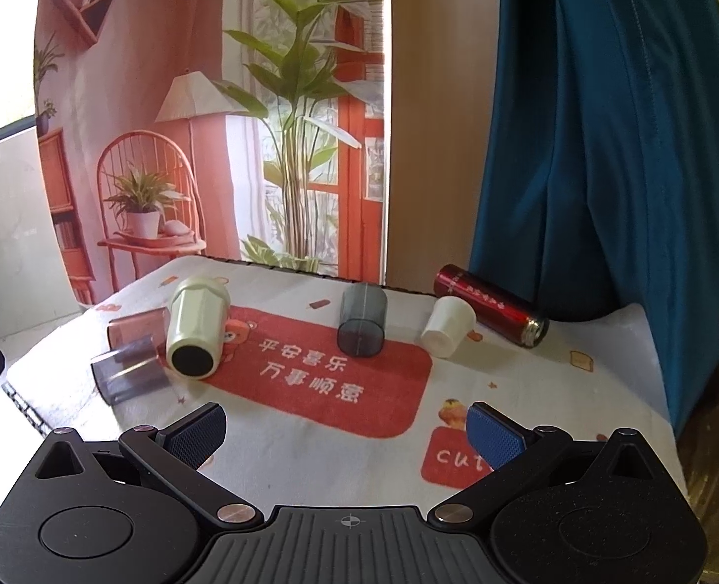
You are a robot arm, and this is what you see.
1. Locate a blue curtain and estimate the distance from the camera (centimeters).
(x=611, y=170), 36.1 cm
2. What's the range from the camera to the dark grey cup at (x=362, y=321)?
47.0 cm.
